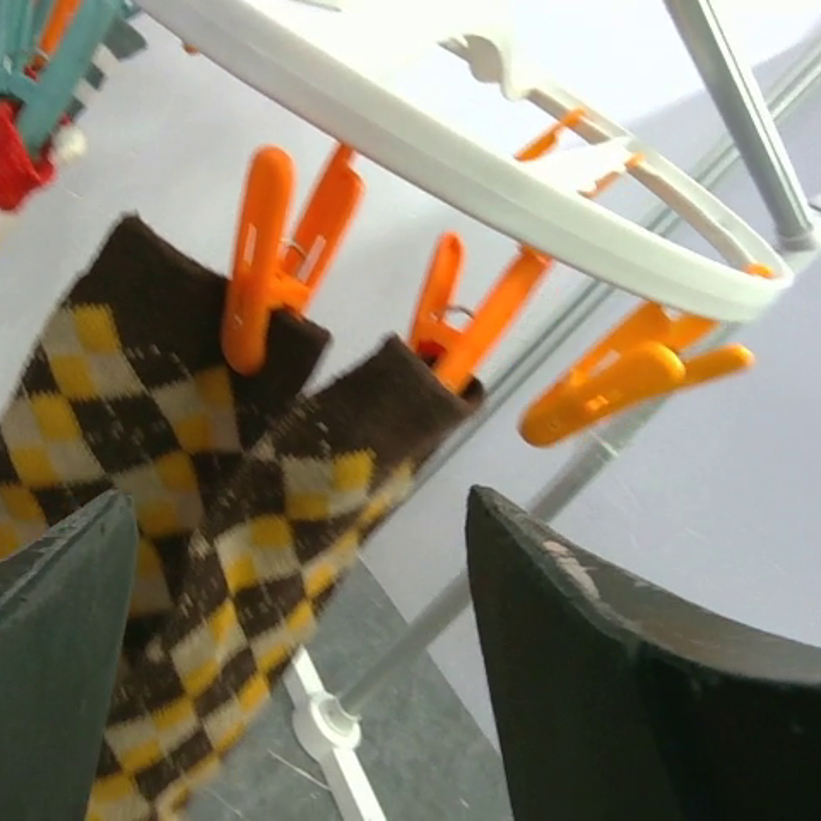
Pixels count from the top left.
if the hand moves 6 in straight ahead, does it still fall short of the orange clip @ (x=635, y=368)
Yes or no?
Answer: no
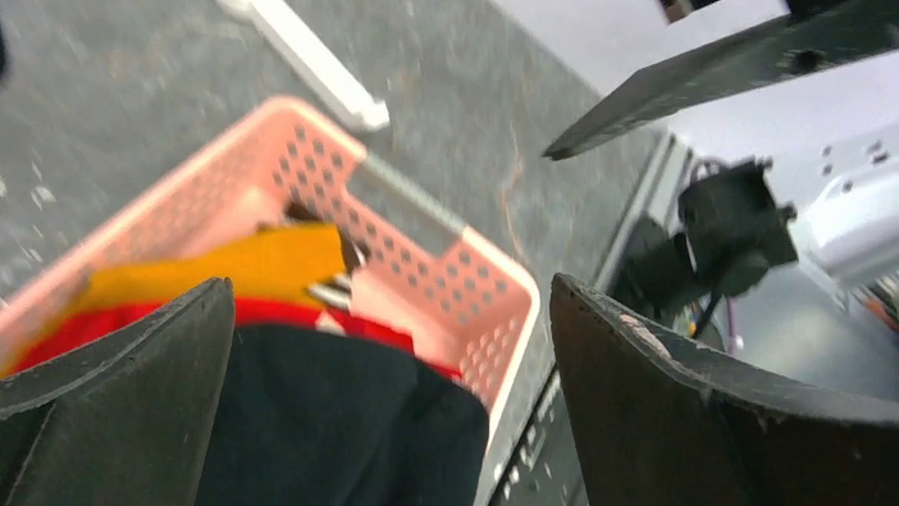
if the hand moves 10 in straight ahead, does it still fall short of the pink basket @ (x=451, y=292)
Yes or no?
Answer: no
